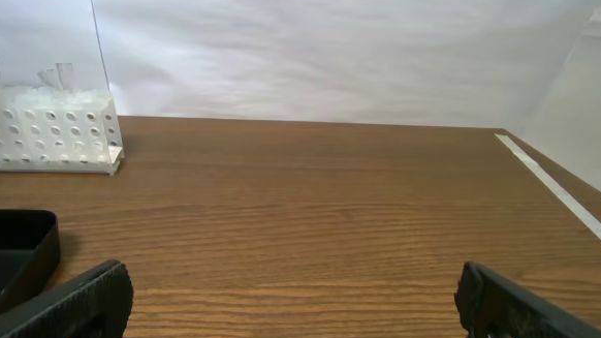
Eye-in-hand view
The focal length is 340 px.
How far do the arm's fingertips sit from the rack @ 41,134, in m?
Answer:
Distance is 0.433 m.
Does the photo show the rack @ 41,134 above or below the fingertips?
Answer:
In the photo, the rack @ 41,134 is above the fingertips.
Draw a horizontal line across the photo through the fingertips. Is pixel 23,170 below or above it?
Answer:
In the photo, pixel 23,170 is above the fingertips.
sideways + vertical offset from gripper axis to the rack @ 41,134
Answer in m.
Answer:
Move the gripper 0.306 m to the left and 0.071 m down.
